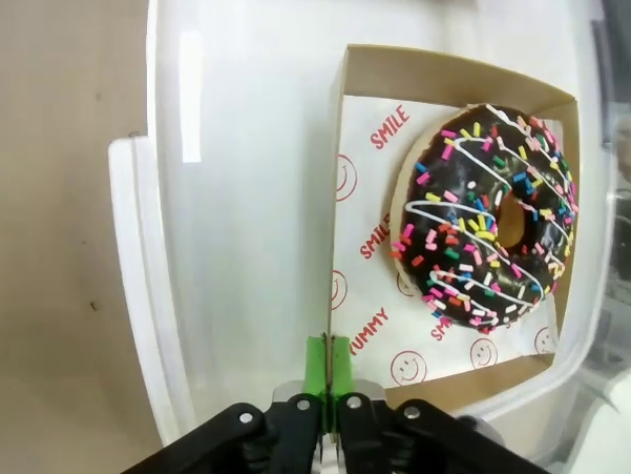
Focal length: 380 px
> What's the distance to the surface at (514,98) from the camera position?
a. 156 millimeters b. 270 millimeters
a
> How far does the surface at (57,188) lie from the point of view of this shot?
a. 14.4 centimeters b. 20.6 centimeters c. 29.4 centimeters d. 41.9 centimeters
a
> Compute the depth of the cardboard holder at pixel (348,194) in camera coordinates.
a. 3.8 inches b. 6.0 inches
b
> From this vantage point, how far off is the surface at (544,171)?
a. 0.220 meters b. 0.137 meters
b
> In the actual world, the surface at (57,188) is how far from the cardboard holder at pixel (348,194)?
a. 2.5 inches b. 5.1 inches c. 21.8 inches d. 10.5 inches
b
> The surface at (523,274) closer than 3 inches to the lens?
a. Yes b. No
b
